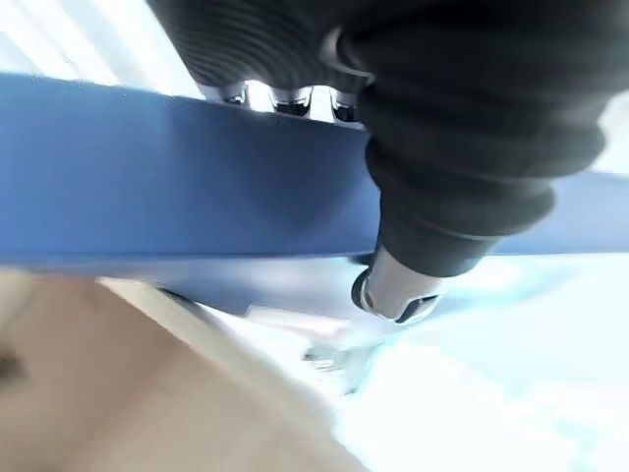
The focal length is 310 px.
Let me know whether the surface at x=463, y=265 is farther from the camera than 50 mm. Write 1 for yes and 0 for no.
1
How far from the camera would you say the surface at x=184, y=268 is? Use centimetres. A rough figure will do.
10
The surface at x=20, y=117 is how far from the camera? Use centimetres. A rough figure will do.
8
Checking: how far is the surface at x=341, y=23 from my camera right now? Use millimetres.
53
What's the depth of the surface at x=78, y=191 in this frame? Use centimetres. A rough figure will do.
8
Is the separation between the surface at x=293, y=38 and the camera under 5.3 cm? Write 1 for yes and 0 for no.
0
